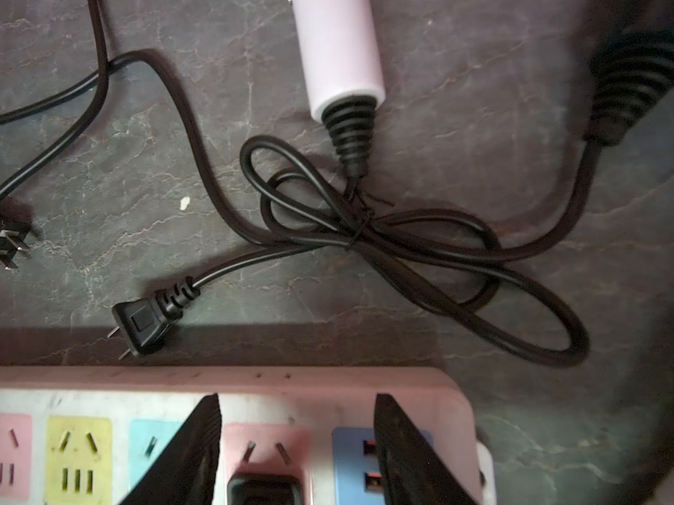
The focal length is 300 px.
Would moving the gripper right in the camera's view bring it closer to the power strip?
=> No.
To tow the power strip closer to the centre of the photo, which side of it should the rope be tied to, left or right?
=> Right.
